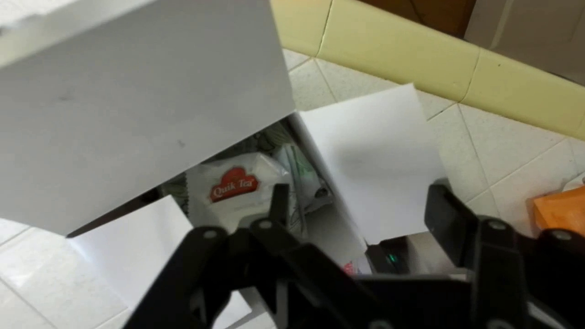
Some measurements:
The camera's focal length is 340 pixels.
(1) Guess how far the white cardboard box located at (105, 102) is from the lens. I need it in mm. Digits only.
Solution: 113
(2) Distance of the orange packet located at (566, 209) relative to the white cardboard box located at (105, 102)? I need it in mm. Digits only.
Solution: 421
